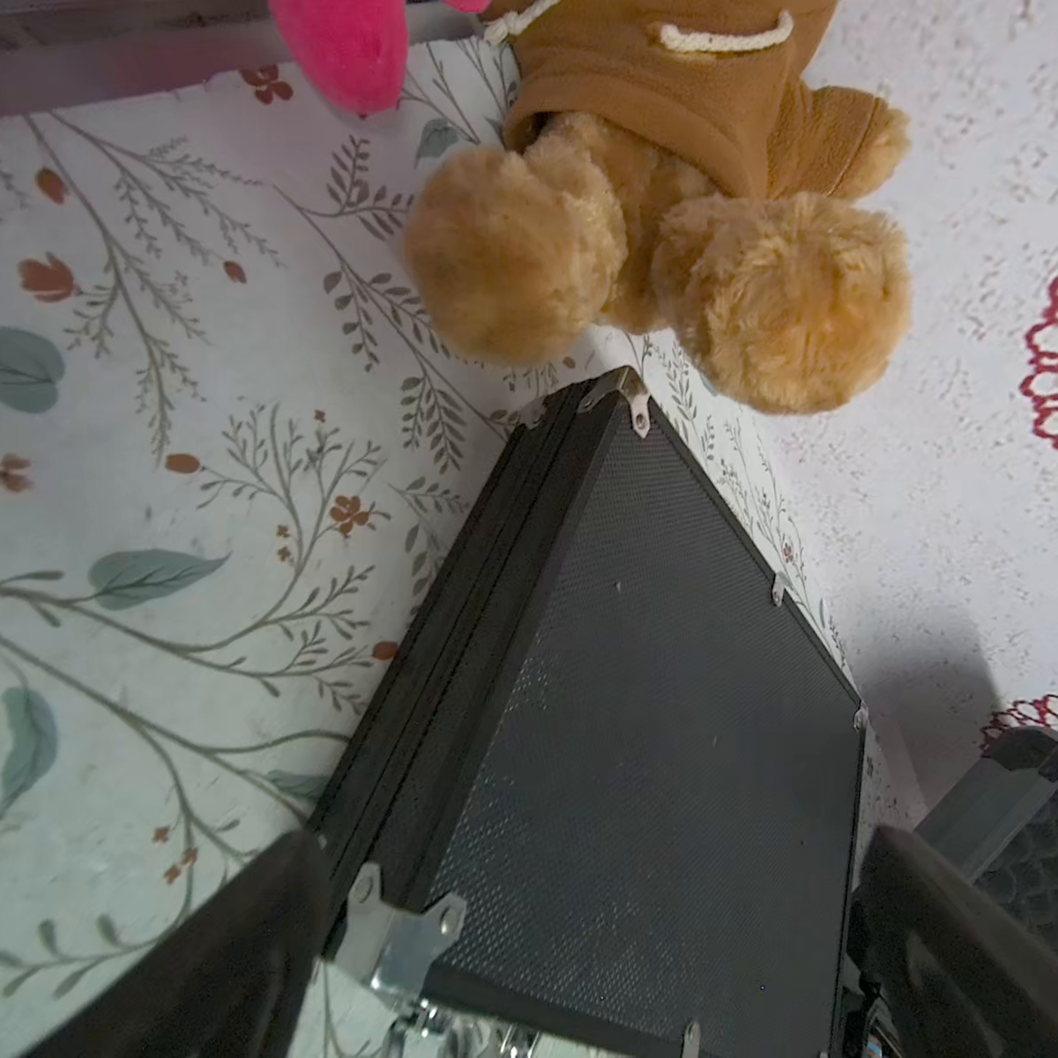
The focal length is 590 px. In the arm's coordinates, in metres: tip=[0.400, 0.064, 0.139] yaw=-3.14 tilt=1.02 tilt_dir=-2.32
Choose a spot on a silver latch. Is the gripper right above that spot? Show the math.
Silver latch: pixel (395, 942)
Going straight down, the gripper lands at: (294, 765)
Offset right in the picture ≈ 0.002 m
Offset up in the picture ≈ -0.029 m
Picture right, in the arm's axes = (cos(yaw), sin(yaw)) = (cos(-3.14), sin(-3.14)) = (-1.000, -0.002)
Picture up, in the arm's axes = (-sin(yaw), cos(yaw)) = (0.002, -1.000)
Move = offset right × picture right + offset up × picture up = 0.002 × (-1.000, -0.002) + (-0.029) × (0.002, -1.000) = (-0.002, 0.029) m
Goal = tip + move = (0.400, 0.064) + (-0.002, 0.029) = (0.398, 0.093) m
Length of the move = √((-0.002)² + 0.029²) = 0.029 m
Lined up (within 0.02 m)? 0.029 ≥ 0.02, so no
